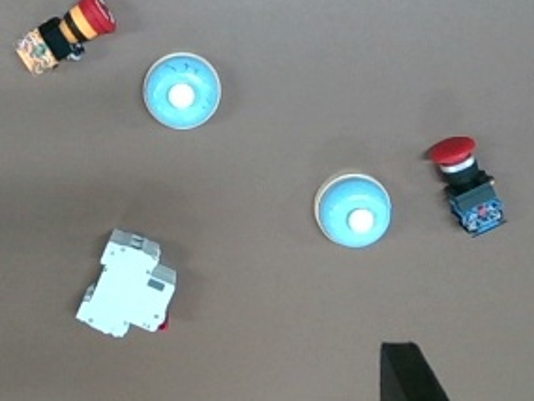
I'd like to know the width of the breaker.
2.4 inches.
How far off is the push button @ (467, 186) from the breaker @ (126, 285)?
11.6 inches.
